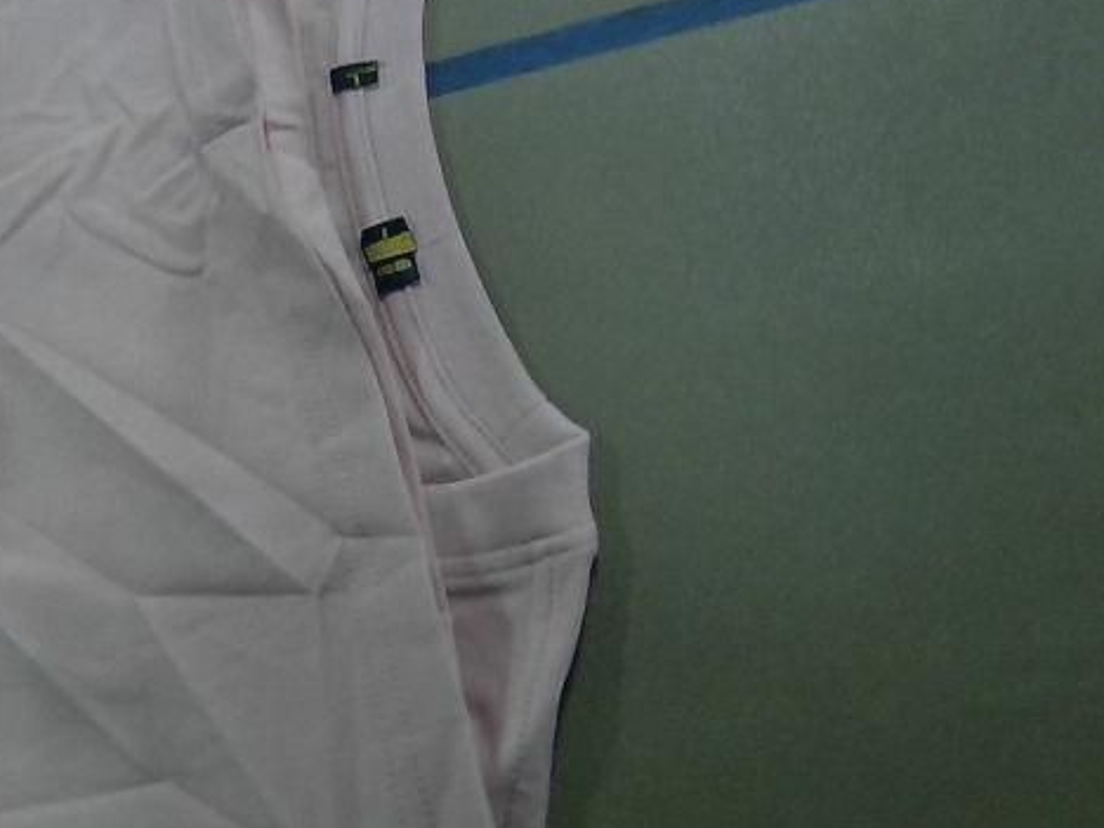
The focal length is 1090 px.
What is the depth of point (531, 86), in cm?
26.5
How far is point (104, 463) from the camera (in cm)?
26.5
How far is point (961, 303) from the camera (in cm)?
22.3
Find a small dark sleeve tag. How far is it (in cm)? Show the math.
Pixel: (390, 248)
Endpoints: (380, 225), (404, 287)
Apparent size = sqrt((404 - 380)^2 + (287 - 225)^2) = 66 px
True size ≈ 1.7 cm
Depth = focal length * true size / apparent size = 1090 * 1.7 / 66 = 28.1 cm
